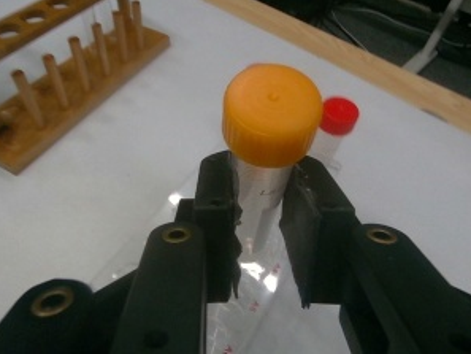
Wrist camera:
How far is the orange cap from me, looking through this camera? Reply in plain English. Maybe 63 millimetres.
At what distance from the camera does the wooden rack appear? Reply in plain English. It's 306 millimetres away.
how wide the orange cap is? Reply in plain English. Around 18 millimetres, I'd say.
